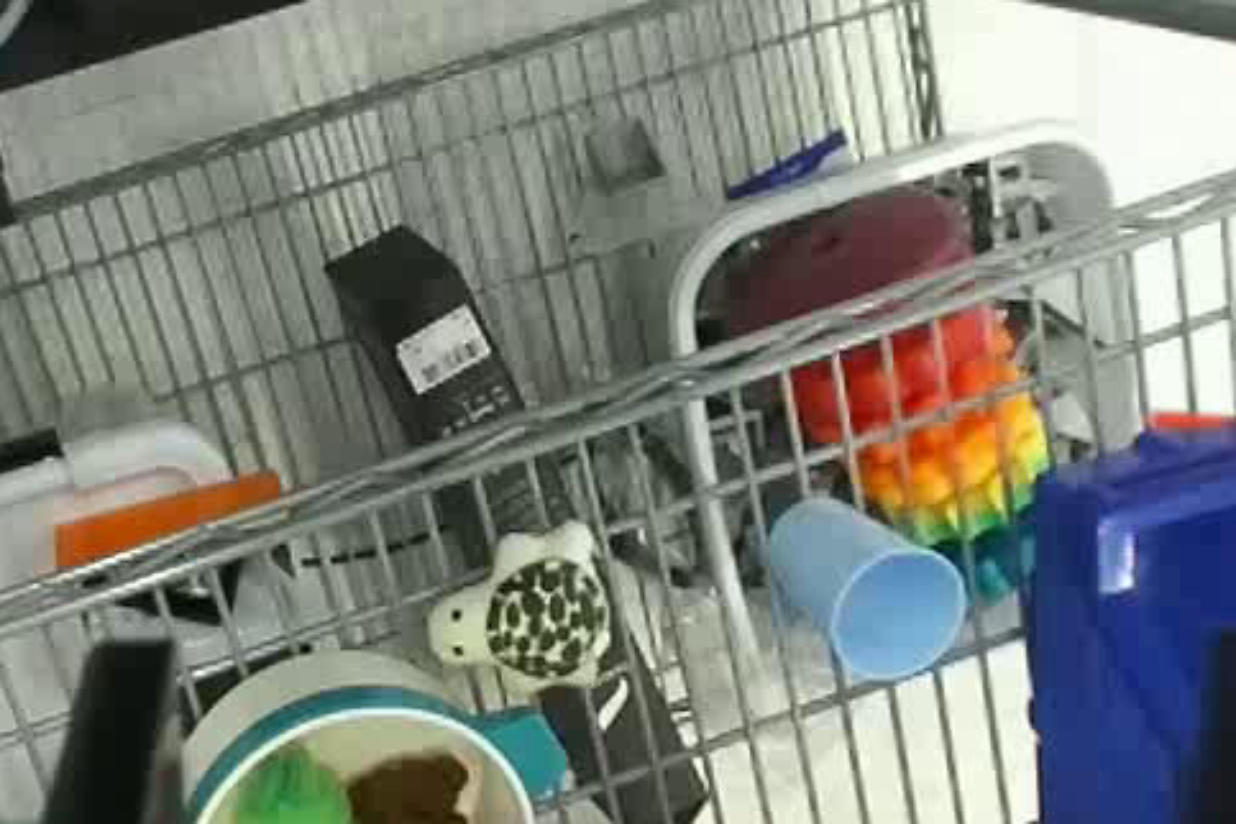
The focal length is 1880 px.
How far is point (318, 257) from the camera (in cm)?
136.9
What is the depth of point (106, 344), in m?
1.361
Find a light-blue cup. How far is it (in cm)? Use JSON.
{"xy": [866, 584], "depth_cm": 67.8}
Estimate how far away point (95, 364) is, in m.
1.364
